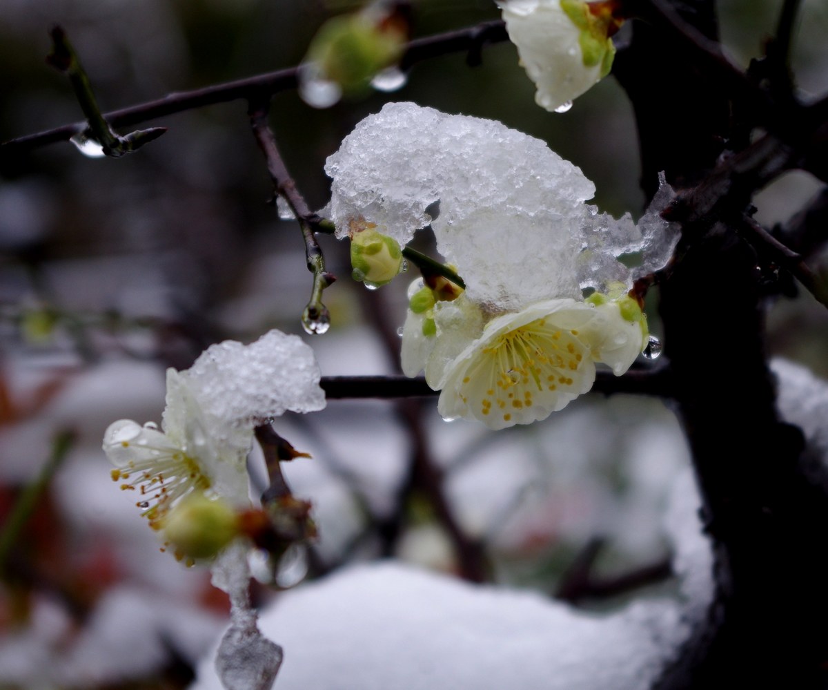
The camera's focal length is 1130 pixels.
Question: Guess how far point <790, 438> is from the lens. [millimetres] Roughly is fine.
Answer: 180 millimetres

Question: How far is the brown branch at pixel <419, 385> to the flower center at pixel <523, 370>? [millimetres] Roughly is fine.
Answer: 24 millimetres

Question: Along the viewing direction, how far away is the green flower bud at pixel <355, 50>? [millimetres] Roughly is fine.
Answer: 128 millimetres

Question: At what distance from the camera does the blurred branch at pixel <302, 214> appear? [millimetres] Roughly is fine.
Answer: 155 millimetres

